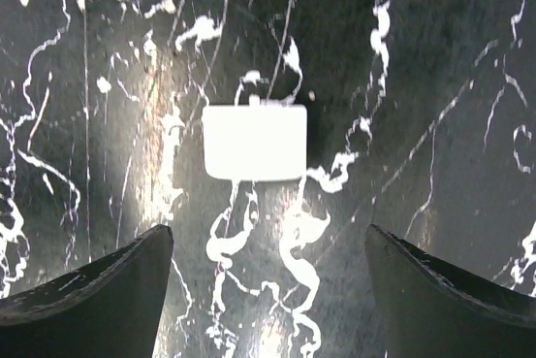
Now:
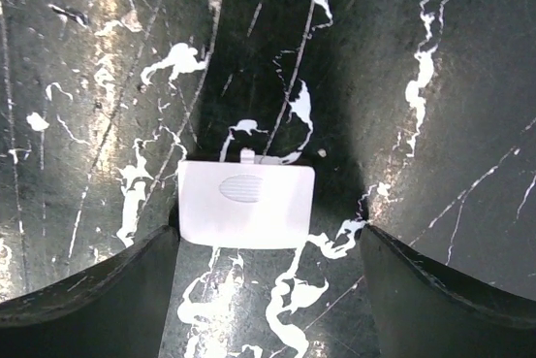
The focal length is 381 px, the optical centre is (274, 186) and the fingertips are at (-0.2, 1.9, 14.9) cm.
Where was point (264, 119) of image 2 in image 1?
[265, 70]
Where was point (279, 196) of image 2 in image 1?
[281, 133]
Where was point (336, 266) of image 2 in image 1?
[335, 199]
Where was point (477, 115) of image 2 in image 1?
[432, 56]
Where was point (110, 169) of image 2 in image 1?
[153, 119]
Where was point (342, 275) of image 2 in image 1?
[341, 207]
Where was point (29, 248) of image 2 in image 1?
[93, 192]
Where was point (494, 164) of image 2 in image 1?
[454, 97]
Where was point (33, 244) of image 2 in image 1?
[96, 188]
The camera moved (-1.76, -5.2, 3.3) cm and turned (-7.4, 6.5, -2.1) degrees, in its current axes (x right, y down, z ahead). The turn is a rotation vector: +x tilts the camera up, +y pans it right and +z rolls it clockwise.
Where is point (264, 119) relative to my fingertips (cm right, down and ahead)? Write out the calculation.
In image 1: (265, 70)
Lens distortion: small
Without the rotation = (265, 70) rotated by (7.4, -6.5, 2.1) degrees = (225, 11)
Shift in y = 11 - 119 = -108 px
Pixels from centre = 11 - 186 = -175 px
Depth = (focal length * move down - pixels from centre * move ahead) / shift = (381 * (-5.2) - (-175) * 3.3) / (-108) = (-1981.2 - (-577.5)) / (-108) = -1403.7 / (-108) = 13.0 cm
Right of the camera = (x - centre x) * depth / focal length = (264 - 274) * 13.0 / 381 = -0.3 cm
Down from the camera = (y - centre y) * depth / focal length = (119 - 186) * 13.0 / 381 = -2.3 cm
Offset = (right, down, depth) - fingertips = (-0.3, -2.3, 13.0) - (-0.2, 1.9, 14.9) = (-0.1, -4.2, -1.9) cm
Is that point where the fingertips would close? no
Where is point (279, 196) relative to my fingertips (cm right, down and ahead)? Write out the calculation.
In image 1: (281, 133)
Lens distortion: small
Without the rotation = (281, 133) rotated by (7.4, -6.5, 2.1) degrees = (240, 81)
Shift in y = 81 - 196 = -115 px
Pixels from centre = 81 - 186 = -105 px
Depth = (focal length * move down - pixels from centre * move ahead) / shift = (381 * (-5.2) - (-105) * 3.3) / (-115) = (-1981.2 - (-346.5)) / (-115) = -1634.7 / (-115) = 14.2 cm
Right of the camera = (x - centre x) * depth / focal length = (279 - 274) * 14.2 / 381 = 0.2 cm
Down from the camera = (y - centre y) * depth / focal length = (196 - 186) * 14.2 / 381 = 0.4 cm
Offset = (right, down, depth) - fingertips = (0.2, 0.4, 14.2) - (-0.2, 1.9, 14.9) = (0.4, -1.5, -0.7) cm
Is that point where the fingertips would close? maybe
